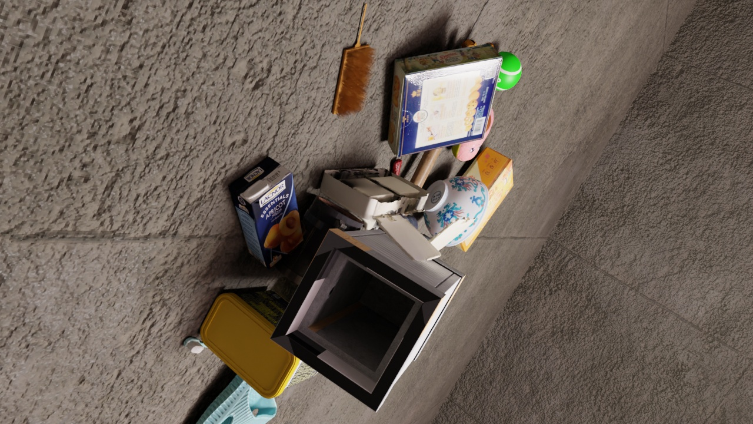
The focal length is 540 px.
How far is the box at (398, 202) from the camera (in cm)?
73.2
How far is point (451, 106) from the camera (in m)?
0.74
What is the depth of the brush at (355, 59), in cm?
63.2
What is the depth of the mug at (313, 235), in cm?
71.1
